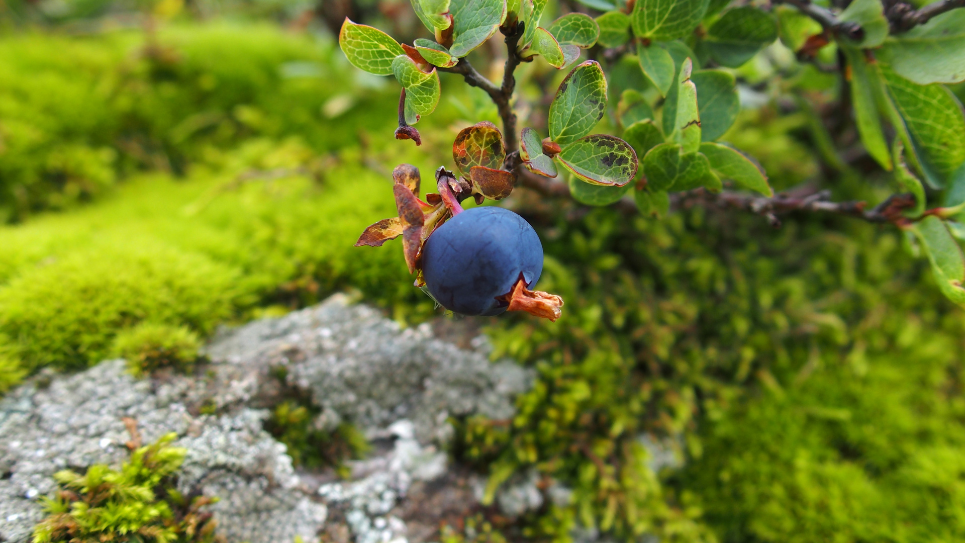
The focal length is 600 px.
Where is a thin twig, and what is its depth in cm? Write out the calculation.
Location: (751, 200)
Edges: (519, 183), (913, 206)
Size in the image = √((913 - 519)² + (206 - 183)²) = 395 px
Real size ≈ 4.3 cm
Distance from the camera = focal length · real size / size in the image = 600 · 4.3 / 395 = 6.5 cm
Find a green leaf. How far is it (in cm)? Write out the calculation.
Location: (867, 107)
Edges: (851, 48), (886, 169)
Size in the image = √((886 - 851)² + (169 - 48)²) = 126 px
Real size ≈ 1.3 cm
Distance from the camera = focal length · real size / size in the image = 600 · 1.3 / 126 = 6.2 cm
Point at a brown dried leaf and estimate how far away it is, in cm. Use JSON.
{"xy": [409, 223], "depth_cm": 4.6}
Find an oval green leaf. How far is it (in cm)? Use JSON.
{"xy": [687, 111], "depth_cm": 5.1}
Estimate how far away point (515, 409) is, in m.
0.07
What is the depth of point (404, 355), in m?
0.07
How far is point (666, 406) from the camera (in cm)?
7.8
